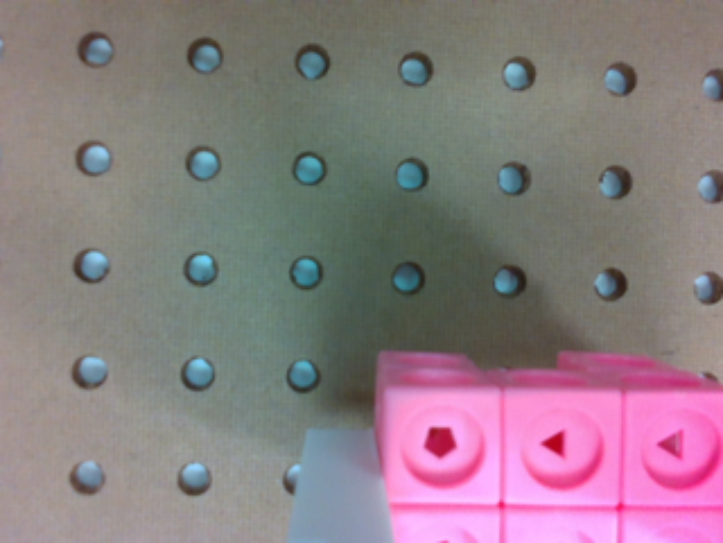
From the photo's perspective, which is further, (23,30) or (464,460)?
(23,30)

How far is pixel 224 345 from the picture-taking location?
16.8 centimetres

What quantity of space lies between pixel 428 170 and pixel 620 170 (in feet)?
0.158

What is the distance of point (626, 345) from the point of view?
174 millimetres

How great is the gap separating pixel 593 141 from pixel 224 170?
0.090 m

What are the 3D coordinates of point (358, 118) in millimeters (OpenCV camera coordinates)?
(-1, -37, 168)

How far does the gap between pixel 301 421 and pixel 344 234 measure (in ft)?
0.155

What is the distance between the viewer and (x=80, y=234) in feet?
0.541

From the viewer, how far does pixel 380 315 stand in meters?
0.170

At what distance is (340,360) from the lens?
170 millimetres

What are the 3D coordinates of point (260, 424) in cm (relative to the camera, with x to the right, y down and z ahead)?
(-2.5, 3.8, 16.9)

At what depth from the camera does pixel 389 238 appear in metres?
0.169

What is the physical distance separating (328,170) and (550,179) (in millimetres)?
55

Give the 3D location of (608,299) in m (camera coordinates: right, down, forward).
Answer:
(0.061, 0.007, 0.174)

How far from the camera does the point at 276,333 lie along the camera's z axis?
16.9cm

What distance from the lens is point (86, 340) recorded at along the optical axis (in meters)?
0.166

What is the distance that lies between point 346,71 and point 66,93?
6.6 centimetres

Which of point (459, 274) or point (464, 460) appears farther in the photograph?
point (459, 274)

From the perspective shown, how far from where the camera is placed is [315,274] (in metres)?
0.171

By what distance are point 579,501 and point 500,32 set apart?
0.109m
